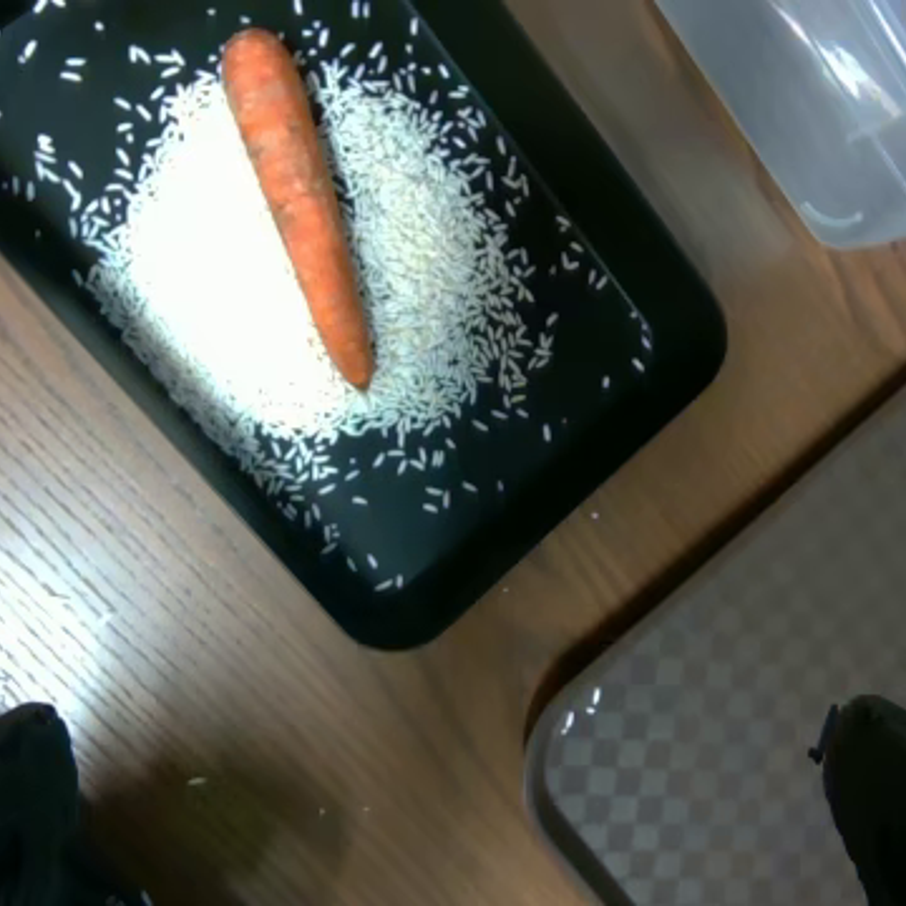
How much farther forward along the tool axis is the black tray at (648, 318) than the fingertips in inches?
10.3
Along the hand's up/down axis, how far is the orange carrot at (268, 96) from the gripper's pointing line in inches?
2.3 up
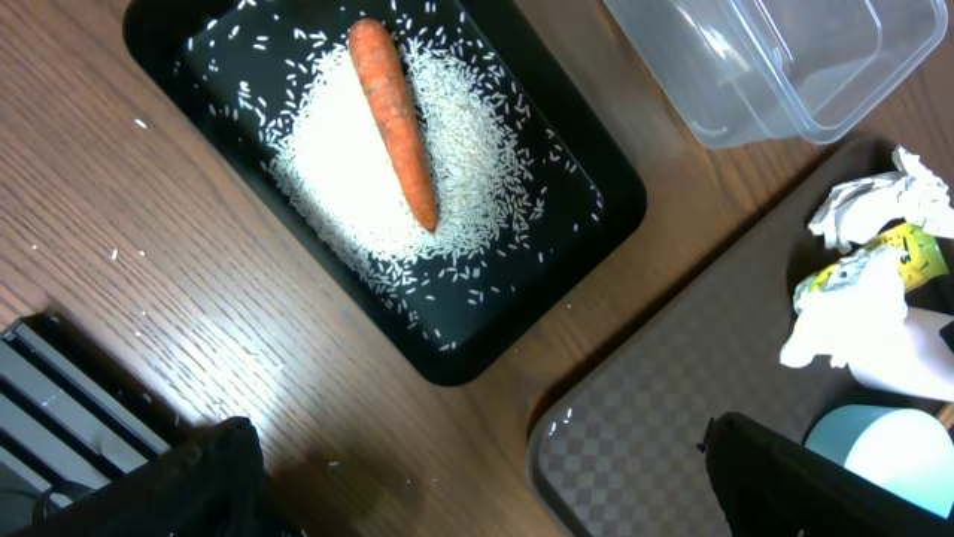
How much farther forward along the tool axis is the orange carrot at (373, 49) than the fingertips in inches?
9.3
Along the hand's up/down axis, how far is the orange carrot from the gripper's pointing line in inches?
2.5 up
